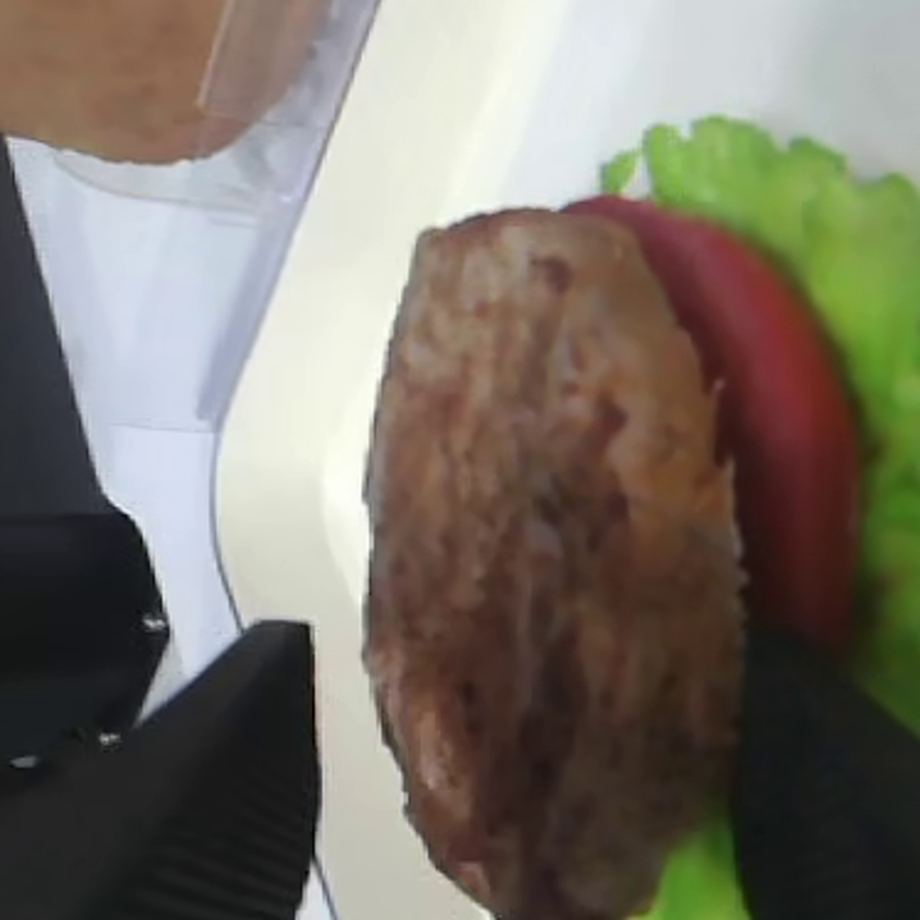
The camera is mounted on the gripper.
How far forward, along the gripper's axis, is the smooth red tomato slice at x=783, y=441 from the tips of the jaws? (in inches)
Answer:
0.7
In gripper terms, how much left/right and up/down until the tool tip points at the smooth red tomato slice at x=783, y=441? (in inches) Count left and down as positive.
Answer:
(-1.1, -0.8)
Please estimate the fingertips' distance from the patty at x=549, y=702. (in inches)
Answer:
0.2
